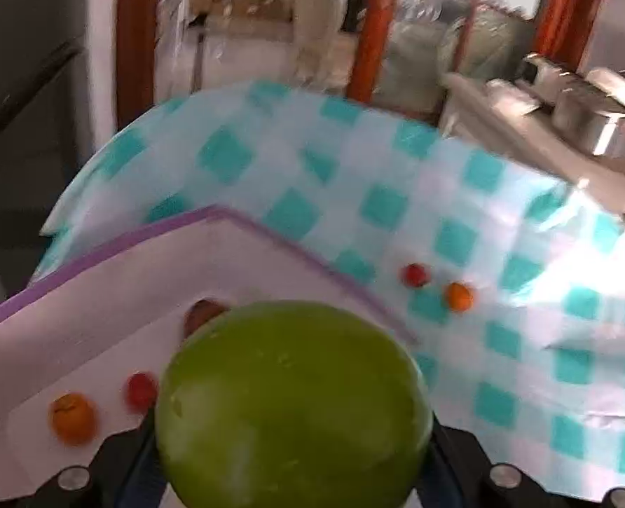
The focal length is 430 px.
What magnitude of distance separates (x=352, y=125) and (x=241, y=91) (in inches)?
6.66

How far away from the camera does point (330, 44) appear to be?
2.16 meters

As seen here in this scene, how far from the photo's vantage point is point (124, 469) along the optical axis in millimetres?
72

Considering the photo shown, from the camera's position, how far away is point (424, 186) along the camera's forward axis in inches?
23.40

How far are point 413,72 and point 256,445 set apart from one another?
5.243ft

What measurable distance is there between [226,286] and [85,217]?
0.18 m

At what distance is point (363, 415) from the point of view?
7.5 cm

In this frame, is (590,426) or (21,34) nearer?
(590,426)

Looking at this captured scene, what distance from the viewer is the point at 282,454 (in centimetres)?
6.8

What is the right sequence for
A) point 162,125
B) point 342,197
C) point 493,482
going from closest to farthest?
point 493,482
point 162,125
point 342,197

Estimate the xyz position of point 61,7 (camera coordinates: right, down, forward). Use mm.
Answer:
(-565, -586, 755)

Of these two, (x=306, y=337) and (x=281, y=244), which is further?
(x=281, y=244)

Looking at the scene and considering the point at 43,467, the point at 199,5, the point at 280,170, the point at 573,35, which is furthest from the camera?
the point at 199,5

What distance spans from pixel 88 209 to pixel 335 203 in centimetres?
32.9

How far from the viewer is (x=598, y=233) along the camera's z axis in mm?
551

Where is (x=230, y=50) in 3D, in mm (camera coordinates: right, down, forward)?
(-772, -1987, 3822)

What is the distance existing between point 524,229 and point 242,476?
0.61 metres

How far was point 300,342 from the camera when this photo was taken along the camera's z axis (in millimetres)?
80

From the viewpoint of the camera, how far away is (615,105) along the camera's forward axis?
858 mm

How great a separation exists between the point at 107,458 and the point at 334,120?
0.58 meters

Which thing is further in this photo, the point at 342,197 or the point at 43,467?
the point at 342,197

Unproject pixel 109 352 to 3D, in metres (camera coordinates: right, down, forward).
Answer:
(-0.204, 0.097, 0.393)

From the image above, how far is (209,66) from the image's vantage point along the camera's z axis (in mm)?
3326
